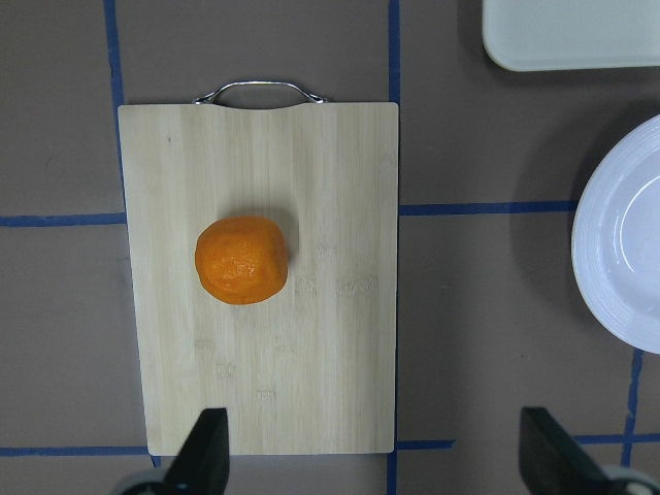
Prompt: Across and up/down, how far is the orange at (242, 260) from where the TCP is pointing? Use inches. Tell me briefly.
Response: 3.2in left and 1.1in up.

Prompt: What distance separates the bamboo cutting board at (330, 340) from the camera? Use inches. Tell me briefly.
Response: Close to 17.6in.

Prompt: Is the bamboo cutting board at (330, 340) rightward of where the gripper currently is? Answer yes or no.
Response: No

Prompt: fingertips to the orange at (242, 260), forward component along the tool axis only? Use inches. Tell me briefly.
Response: About 8.1in along the axis.

